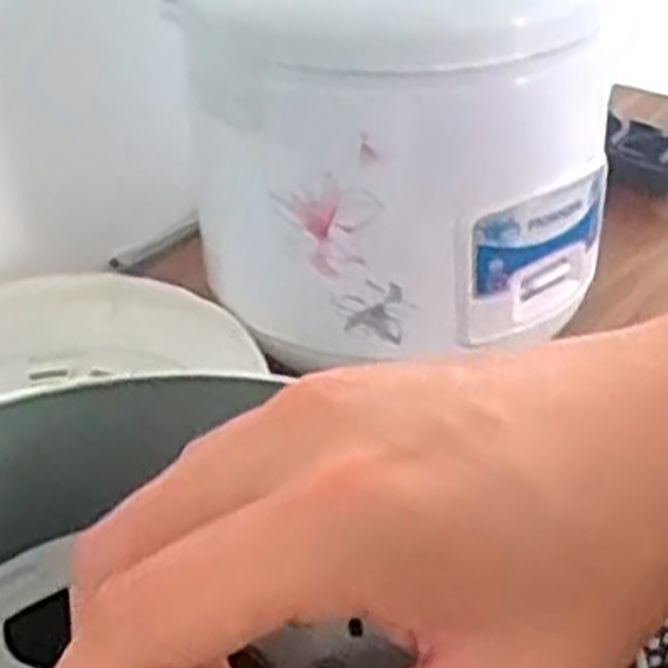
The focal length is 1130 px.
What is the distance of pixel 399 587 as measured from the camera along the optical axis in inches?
8.25

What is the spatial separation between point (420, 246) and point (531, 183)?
0.06m

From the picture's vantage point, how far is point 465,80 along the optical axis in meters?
0.46

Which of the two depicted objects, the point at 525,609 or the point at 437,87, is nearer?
the point at 525,609

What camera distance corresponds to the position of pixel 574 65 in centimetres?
47.6

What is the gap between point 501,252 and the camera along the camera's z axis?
0.51 m

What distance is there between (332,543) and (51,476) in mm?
169

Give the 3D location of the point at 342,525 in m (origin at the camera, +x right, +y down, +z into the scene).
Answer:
(0.002, 0.034, 0.206)

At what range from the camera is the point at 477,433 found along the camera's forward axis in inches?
8.60

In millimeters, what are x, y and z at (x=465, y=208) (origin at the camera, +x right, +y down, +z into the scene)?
(58, -55, 493)

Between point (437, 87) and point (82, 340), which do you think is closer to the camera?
point (437, 87)

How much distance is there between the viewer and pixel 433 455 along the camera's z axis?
0.700 ft

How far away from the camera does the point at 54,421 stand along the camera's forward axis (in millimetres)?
346

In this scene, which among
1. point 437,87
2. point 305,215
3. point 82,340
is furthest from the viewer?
point 82,340

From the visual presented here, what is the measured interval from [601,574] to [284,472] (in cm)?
6.3

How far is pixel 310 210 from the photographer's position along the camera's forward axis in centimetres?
50.1

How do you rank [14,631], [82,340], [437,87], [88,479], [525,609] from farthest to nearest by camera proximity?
1. [82,340]
2. [437,87]
3. [88,479]
4. [14,631]
5. [525,609]

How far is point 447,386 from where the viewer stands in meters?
0.23

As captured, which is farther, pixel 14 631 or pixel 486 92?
pixel 486 92

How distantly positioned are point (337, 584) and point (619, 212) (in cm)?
55.2

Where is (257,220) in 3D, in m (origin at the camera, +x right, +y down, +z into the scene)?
(-0.035, -0.053, 0.523)

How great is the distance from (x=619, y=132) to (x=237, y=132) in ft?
1.23

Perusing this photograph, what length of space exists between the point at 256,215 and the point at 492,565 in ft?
1.09
